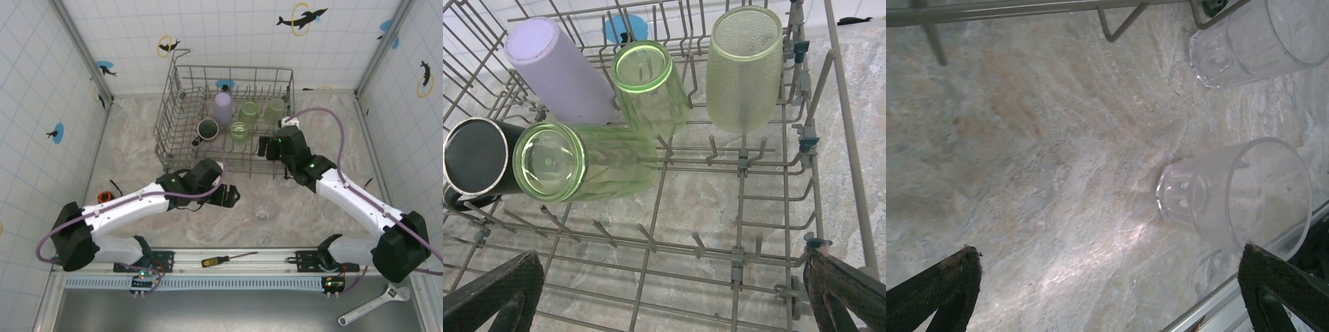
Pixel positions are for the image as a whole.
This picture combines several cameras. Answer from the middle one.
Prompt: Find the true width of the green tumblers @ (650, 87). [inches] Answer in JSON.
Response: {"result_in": 2.7}

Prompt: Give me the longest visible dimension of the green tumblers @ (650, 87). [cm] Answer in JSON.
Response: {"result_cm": 11.4}

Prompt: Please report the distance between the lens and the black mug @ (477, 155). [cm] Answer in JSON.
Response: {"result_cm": 26.7}

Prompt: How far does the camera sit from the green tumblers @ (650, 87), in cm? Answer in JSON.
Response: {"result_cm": 26.5}

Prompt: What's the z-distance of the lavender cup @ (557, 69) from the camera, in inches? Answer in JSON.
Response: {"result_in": 10.8}

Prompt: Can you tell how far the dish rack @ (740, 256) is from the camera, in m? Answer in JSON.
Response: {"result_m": 0.243}

